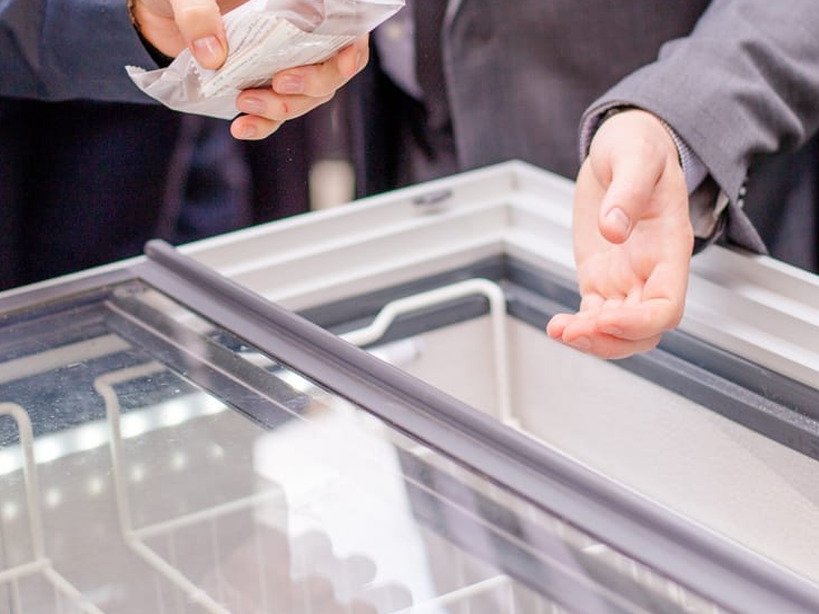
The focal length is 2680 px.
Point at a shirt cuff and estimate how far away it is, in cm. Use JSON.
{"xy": [692, 172], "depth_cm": 165.3}
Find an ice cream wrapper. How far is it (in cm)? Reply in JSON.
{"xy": [273, 41], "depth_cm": 146.3}
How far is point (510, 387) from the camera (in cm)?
174.8
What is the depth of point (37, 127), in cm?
240.6
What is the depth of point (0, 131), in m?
2.367
